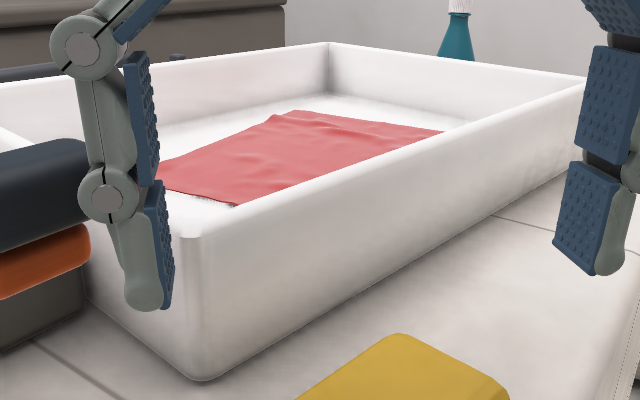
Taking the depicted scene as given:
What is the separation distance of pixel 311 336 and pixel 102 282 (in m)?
0.114

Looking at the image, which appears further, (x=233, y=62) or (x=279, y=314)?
(x=233, y=62)

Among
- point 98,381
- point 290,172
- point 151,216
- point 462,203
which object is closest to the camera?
point 151,216

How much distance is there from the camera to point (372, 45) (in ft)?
7.281

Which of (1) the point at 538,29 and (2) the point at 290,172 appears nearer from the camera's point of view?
(2) the point at 290,172

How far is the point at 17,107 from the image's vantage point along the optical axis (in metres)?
0.506

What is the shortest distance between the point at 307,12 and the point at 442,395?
227.7 cm

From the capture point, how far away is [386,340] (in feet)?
0.852

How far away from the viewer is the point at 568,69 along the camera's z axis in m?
1.840

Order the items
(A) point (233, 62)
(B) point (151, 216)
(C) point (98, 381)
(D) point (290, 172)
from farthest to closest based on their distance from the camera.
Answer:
(A) point (233, 62)
(D) point (290, 172)
(C) point (98, 381)
(B) point (151, 216)

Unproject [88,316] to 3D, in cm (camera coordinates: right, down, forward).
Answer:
(-12.7, 6.4, 32.0)

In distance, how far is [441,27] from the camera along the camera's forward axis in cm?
204.0

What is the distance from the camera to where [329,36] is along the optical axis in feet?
7.608

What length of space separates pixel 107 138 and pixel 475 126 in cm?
29.3

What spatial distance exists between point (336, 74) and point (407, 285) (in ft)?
1.558

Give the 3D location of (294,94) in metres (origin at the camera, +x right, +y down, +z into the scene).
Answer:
(-0.033, -0.135, 0.750)

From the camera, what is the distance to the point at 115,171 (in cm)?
15.9

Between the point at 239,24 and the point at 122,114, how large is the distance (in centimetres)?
129.9

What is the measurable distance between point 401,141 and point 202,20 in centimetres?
84.6

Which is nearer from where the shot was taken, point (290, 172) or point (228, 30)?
point (290, 172)

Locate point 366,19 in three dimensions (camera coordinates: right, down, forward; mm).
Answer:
(175, -679, 2201)

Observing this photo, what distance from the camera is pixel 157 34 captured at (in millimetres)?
1200

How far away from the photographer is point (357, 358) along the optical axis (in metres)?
0.248
